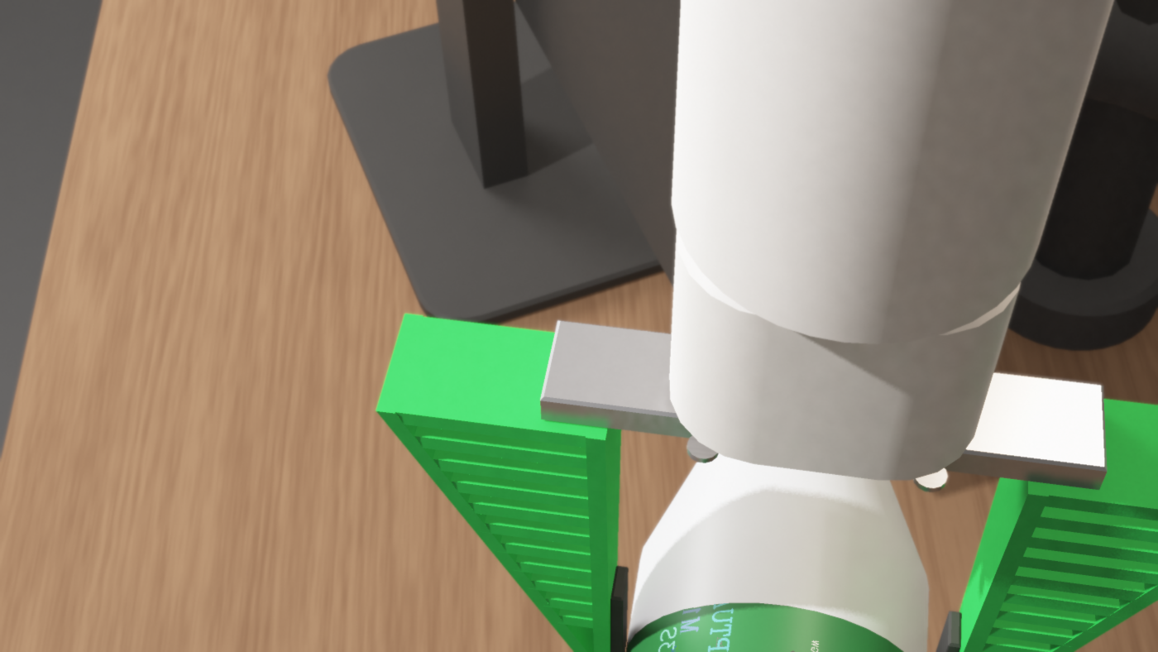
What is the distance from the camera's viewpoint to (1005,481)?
0.273 meters

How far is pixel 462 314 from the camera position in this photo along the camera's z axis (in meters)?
0.818

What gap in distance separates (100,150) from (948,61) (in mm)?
805

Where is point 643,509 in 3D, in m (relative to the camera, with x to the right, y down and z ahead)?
(0.030, 0.084, 0.756)

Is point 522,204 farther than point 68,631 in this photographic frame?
Yes

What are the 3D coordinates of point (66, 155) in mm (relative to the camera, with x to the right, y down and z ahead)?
(-548, -183, 1758)

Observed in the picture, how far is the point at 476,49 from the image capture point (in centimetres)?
79.6

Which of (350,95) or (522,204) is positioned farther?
(350,95)

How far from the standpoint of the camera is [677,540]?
32.6 cm

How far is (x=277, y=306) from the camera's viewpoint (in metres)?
0.838

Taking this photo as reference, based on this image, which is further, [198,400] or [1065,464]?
[198,400]

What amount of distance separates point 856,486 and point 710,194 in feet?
0.468

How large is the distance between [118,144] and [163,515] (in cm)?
25.1

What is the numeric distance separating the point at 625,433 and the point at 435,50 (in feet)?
0.920

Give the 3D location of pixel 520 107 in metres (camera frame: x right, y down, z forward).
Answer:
(-0.030, -0.111, 0.836)

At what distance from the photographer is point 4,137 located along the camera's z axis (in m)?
1.778

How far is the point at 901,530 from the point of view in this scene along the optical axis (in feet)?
1.083

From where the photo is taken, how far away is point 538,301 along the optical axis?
0.824 meters

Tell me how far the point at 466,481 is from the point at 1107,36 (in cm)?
48.2

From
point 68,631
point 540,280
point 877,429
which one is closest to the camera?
point 877,429

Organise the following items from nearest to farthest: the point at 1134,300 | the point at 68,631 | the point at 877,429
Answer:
the point at 877,429, the point at 68,631, the point at 1134,300

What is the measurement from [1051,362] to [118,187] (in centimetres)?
49.9

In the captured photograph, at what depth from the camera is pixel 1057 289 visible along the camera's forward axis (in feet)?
2.572
